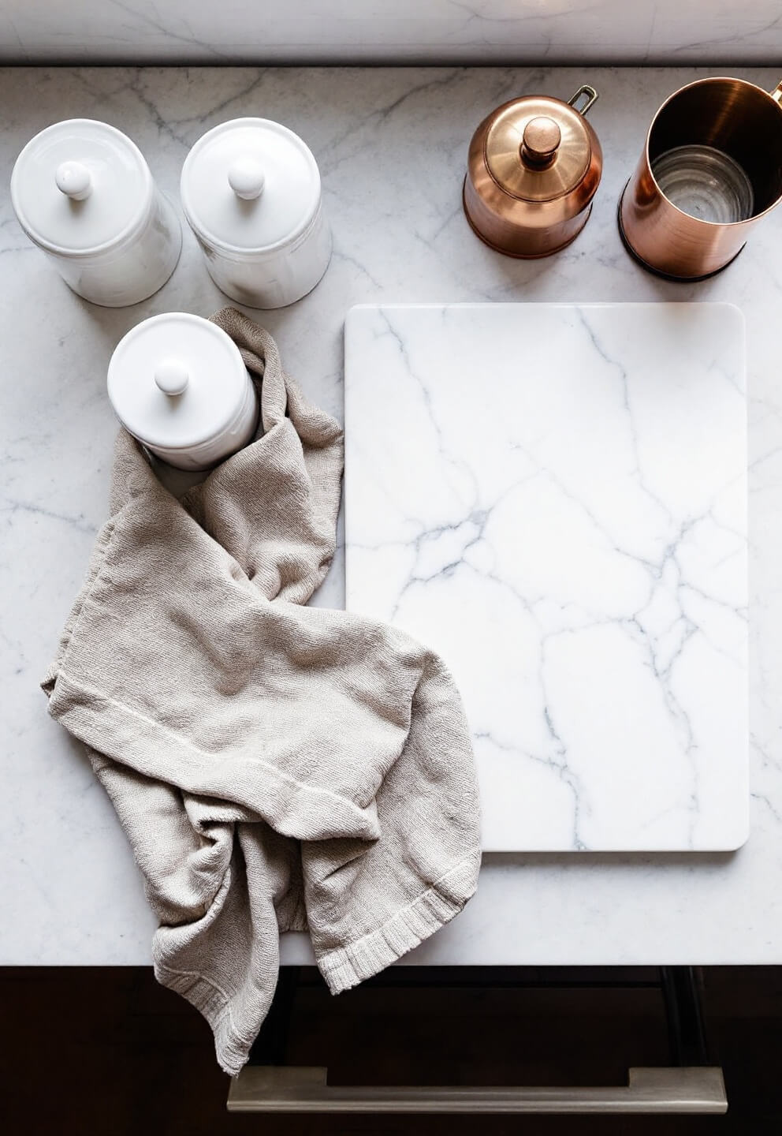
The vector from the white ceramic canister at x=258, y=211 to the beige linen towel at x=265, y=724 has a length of 0.340 m.
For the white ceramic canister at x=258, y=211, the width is 0.084 m.
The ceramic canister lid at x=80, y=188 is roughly 0.092 m across.
